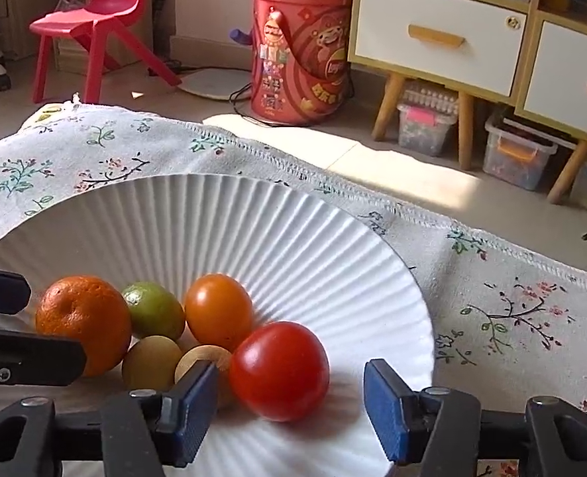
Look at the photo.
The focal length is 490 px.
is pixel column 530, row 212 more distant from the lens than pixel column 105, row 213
Yes
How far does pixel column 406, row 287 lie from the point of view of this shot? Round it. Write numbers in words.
Twenty-one centimetres
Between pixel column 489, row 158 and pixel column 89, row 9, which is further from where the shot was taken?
Pixel column 89, row 9
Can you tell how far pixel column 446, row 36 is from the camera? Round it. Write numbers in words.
Ninety-two centimetres
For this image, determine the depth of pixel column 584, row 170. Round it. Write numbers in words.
Ninety-four centimetres
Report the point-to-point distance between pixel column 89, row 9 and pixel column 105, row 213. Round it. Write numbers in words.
One hundred thirty-three centimetres
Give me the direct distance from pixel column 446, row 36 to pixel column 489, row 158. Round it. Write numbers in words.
Twenty-nine centimetres
